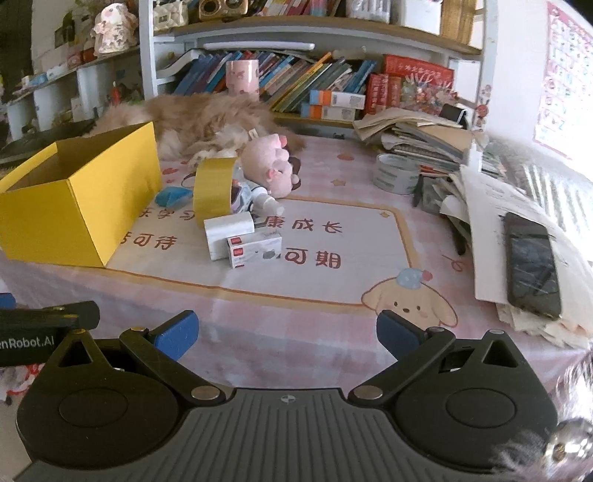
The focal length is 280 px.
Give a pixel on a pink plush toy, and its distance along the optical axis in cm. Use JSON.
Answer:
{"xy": [272, 167], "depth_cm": 38.6}

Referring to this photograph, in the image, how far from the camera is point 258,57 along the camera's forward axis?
2.163 feet

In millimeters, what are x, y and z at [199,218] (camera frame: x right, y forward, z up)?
(-99, 304, 33)

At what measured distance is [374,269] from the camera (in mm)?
299

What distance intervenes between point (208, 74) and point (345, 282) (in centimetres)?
77.0

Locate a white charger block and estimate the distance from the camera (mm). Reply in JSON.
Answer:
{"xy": [230, 232], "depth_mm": 283}

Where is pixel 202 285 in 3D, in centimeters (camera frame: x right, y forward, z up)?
(-8.7, 27.4, -3.9)

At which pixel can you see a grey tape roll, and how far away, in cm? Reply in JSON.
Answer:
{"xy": [397, 172], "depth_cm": 42.4}

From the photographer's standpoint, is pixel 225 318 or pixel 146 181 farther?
pixel 146 181

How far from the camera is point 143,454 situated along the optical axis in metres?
0.03

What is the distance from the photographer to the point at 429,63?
59.0cm

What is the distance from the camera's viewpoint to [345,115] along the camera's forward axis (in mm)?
680

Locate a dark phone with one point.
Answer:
(532,260)

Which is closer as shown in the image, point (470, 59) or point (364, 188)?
point (364, 188)

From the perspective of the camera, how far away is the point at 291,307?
256mm

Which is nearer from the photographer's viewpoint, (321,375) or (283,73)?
(321,375)

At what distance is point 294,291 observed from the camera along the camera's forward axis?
27.1 centimetres

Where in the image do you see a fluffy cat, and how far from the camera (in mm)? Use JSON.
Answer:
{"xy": [208, 119], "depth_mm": 530}

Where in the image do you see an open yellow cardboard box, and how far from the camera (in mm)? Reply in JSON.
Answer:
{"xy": [78, 208], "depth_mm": 231}

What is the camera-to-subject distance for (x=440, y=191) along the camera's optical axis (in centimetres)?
42.3

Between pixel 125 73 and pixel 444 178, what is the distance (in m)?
1.29

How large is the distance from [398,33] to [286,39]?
0.35 metres

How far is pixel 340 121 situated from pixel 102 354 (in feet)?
2.48
